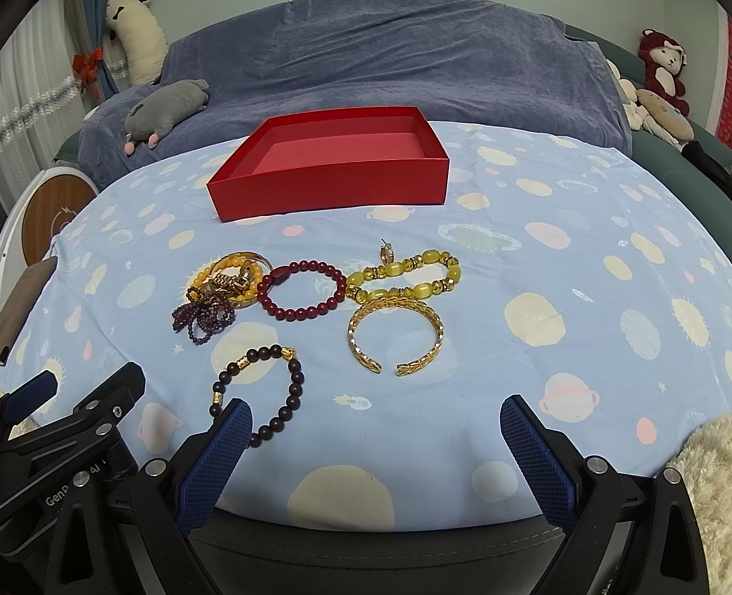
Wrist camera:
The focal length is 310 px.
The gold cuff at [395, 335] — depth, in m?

0.193 meters

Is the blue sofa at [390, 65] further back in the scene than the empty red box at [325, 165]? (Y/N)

Y

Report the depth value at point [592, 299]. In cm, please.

20.0 centimeters

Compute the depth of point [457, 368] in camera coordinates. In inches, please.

6.8 inches

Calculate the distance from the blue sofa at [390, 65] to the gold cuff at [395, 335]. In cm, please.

125.3 centimeters

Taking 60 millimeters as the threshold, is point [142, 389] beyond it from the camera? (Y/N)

Y

